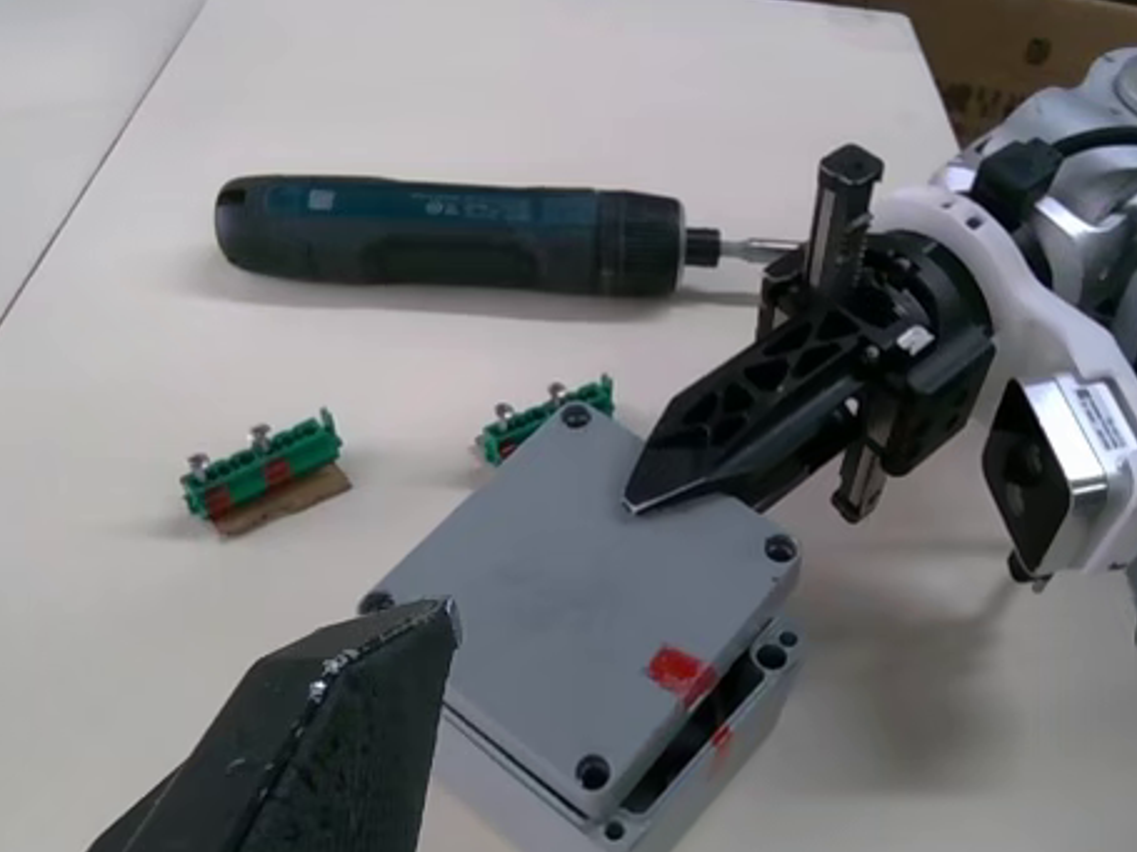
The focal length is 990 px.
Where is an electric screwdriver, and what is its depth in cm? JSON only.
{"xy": [291, 226], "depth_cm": 36.0}
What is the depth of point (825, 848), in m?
0.261
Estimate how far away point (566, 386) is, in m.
0.359
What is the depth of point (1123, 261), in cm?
28.1
